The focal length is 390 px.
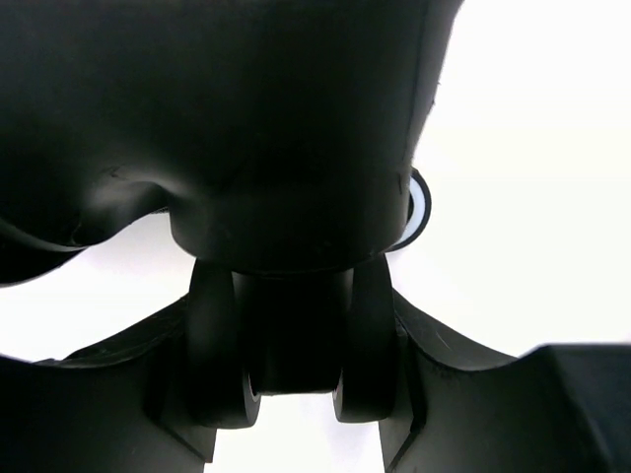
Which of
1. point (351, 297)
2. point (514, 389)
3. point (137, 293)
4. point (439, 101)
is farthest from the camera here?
point (137, 293)

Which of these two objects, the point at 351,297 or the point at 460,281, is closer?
the point at 351,297

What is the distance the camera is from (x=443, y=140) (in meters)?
0.237

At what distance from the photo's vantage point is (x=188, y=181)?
6.9cm

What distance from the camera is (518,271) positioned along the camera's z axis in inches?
10.52

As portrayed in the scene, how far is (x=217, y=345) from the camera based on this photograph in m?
0.091

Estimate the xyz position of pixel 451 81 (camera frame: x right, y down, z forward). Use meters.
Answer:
(0.077, -0.091, 0.224)

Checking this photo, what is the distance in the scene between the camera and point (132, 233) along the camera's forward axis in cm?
27.4

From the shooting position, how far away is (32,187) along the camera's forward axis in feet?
0.213

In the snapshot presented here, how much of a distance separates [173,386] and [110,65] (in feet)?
0.214

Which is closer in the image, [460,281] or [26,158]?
[26,158]

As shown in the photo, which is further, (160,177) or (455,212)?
(455,212)

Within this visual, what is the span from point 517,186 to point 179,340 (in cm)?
22.9

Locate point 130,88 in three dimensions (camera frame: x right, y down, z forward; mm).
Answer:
(-27, -21, 54)

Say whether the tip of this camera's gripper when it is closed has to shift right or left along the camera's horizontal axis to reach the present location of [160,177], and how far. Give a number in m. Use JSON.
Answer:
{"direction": "left", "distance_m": 0.022}

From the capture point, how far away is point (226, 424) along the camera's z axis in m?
0.095

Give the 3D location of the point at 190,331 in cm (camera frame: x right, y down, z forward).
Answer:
(-3.0, 2.2, 9.1)

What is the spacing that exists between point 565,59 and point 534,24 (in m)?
0.027

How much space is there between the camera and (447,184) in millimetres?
247

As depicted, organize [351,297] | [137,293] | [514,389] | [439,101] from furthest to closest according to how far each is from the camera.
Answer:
[137,293] → [439,101] → [351,297] → [514,389]

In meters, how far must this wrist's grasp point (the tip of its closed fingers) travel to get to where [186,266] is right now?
0.159

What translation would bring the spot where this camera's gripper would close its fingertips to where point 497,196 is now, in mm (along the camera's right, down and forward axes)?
(122, -45, 99)

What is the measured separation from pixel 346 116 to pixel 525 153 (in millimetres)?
216

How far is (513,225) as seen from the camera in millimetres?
255

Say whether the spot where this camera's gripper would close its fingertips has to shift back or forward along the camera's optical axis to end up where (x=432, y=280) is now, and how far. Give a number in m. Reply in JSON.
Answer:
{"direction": "forward", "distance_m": 0.124}

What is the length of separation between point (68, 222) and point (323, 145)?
0.050 metres

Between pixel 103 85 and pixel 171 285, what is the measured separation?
25.4 centimetres
